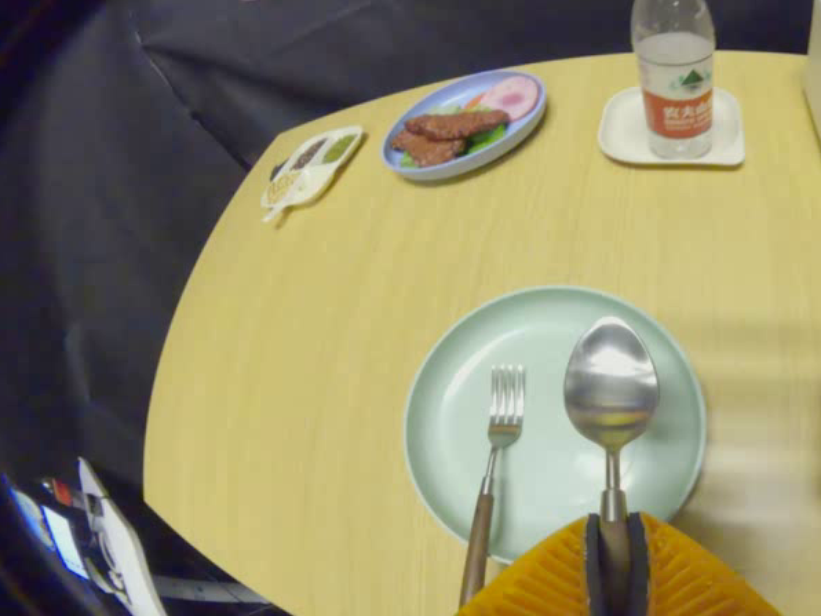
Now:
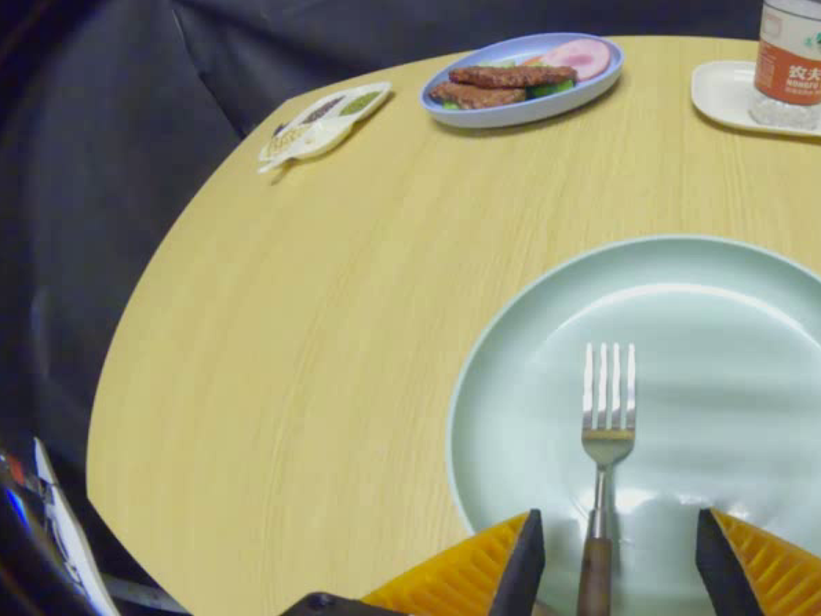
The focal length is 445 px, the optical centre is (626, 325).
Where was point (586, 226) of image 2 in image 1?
[502, 270]
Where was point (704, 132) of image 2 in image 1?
[608, 169]
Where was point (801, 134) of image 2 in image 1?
[688, 163]
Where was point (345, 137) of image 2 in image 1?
[328, 185]
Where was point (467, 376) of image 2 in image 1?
[417, 390]
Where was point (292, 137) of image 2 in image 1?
[287, 183]
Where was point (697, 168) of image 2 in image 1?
[592, 209]
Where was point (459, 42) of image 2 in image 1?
[418, 75]
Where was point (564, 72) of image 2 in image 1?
[496, 118]
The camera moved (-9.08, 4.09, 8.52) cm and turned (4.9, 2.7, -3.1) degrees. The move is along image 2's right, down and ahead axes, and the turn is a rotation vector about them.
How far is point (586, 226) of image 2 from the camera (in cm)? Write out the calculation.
Same point in image 1: (502, 270)
Lens distortion: too large to triangulate
Estimated depth ~ 26.3 cm
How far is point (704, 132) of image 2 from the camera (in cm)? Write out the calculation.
Same point in image 1: (608, 169)
Lens distortion: too large to triangulate
Estimated depth ~ 31.4 cm
